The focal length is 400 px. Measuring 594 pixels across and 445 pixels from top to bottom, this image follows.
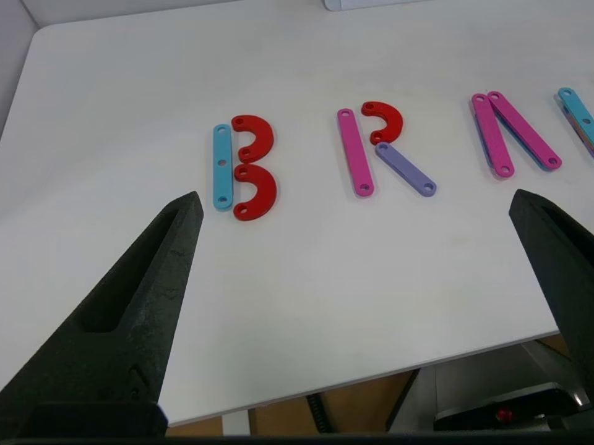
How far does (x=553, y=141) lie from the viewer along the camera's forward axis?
1.402 feet

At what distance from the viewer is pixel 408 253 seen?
1.224ft

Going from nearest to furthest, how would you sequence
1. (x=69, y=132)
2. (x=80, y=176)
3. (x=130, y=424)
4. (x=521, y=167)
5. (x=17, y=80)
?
(x=130, y=424) → (x=521, y=167) → (x=80, y=176) → (x=69, y=132) → (x=17, y=80)

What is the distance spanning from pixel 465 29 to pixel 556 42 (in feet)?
0.41

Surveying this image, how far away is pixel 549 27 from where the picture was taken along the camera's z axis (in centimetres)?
53.6

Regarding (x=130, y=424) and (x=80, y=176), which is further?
(x=80, y=176)

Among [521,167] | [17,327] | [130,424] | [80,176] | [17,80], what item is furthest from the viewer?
[17,80]

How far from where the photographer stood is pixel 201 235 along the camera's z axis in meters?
0.41

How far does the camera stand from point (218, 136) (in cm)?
45.8

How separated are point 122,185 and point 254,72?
0.736 feet

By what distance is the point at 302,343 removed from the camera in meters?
0.34

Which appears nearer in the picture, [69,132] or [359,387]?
[359,387]

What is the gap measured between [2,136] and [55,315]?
269 millimetres

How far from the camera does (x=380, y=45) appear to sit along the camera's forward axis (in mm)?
544

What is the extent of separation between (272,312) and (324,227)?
9.8 cm

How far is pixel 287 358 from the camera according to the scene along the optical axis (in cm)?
33.4

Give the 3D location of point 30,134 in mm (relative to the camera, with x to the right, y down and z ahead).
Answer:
(-321, -107, 505)

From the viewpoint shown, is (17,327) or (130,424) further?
(17,327)

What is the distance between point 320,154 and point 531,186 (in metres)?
0.23

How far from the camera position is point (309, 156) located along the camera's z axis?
0.45 metres

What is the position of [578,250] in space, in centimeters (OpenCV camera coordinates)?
(6.9, 0.7, 9.1)

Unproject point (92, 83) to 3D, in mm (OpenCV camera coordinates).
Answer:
(-270, -186, 550)

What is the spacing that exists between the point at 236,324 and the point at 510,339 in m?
0.23
